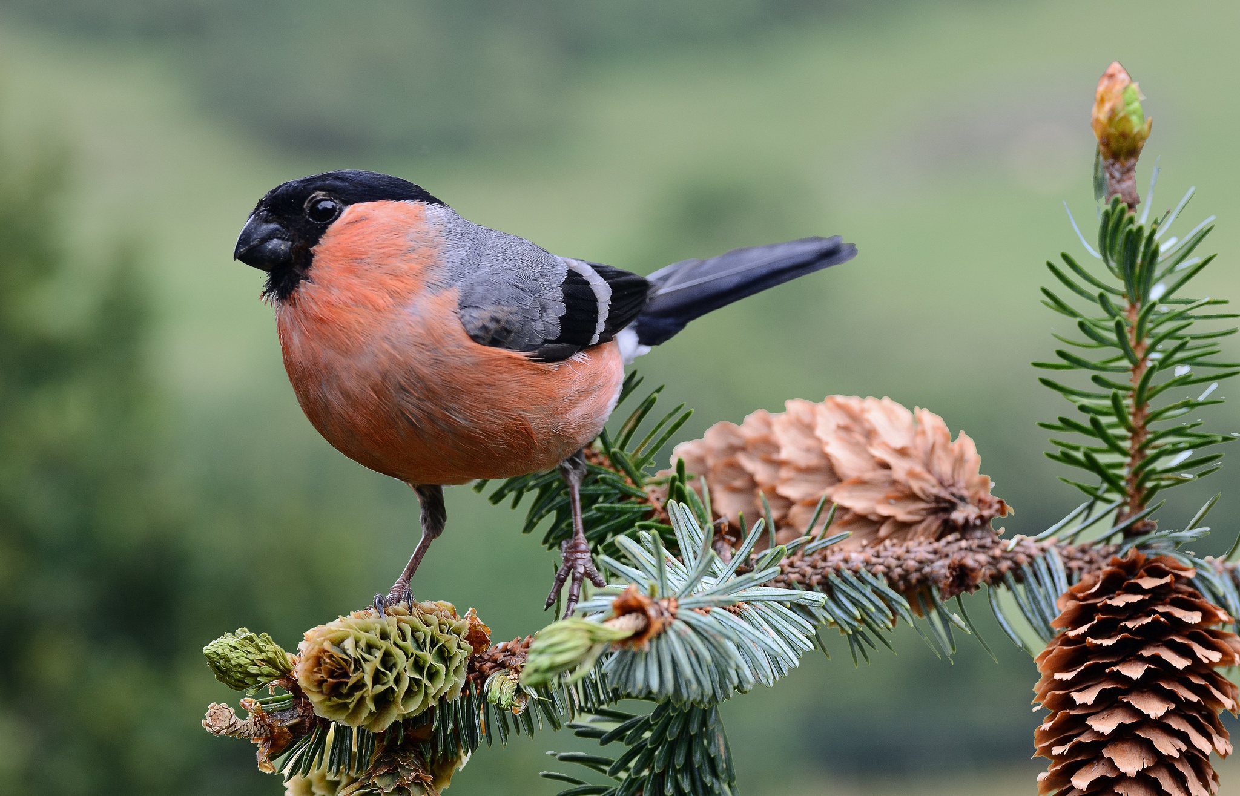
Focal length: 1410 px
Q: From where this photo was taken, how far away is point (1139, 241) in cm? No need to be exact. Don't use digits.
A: thirty-two centimetres
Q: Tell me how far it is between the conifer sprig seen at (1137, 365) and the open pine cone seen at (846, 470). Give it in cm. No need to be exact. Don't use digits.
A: seven centimetres
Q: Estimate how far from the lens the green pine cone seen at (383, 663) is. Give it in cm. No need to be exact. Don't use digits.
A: thirty centimetres
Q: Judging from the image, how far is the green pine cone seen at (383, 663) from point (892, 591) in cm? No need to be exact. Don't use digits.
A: twelve centimetres
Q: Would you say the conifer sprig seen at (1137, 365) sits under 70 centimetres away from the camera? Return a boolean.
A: true
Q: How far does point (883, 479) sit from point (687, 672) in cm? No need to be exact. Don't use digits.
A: eleven centimetres
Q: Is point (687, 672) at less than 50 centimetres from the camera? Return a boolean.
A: true
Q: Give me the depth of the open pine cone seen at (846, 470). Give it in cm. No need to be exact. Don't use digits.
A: thirty-five centimetres
